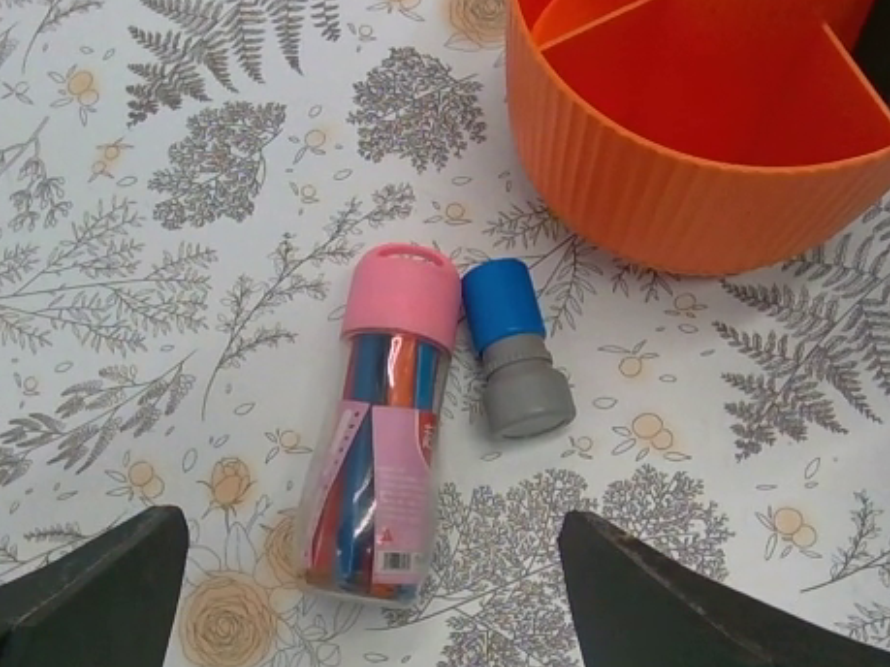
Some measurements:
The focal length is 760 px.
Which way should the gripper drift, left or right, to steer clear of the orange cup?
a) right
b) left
b) left
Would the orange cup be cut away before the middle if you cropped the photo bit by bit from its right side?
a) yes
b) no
a) yes
